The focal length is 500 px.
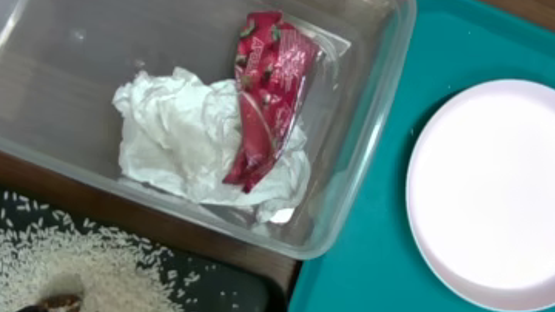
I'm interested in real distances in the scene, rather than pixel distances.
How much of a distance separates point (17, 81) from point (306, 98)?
0.714ft

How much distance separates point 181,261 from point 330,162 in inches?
5.37

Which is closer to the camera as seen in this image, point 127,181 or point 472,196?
point 127,181

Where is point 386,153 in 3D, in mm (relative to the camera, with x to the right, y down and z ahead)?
(89, -2, 405)

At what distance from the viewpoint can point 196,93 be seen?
35.0 cm

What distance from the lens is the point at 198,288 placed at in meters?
0.382

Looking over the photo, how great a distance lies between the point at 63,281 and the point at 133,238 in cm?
5.7

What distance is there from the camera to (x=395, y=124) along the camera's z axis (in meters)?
0.407

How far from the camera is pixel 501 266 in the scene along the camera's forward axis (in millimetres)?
405

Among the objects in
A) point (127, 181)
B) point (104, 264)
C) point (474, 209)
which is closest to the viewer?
point (127, 181)

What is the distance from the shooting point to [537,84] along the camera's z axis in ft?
1.315

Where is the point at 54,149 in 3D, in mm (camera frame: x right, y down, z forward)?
(-166, -5, 379)

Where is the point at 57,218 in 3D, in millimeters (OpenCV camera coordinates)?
(-161, 46, 374)

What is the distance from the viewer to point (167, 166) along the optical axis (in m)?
0.338

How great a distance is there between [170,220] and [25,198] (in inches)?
4.15

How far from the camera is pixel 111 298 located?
373 mm

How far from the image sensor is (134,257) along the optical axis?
1.239 feet

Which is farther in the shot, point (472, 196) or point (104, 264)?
point (472, 196)

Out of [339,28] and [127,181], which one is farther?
[339,28]

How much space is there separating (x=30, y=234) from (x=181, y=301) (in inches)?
4.75

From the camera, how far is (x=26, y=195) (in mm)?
374

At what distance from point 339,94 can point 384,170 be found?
7.1 cm

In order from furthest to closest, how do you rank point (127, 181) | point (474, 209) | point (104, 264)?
point (474, 209) > point (104, 264) > point (127, 181)
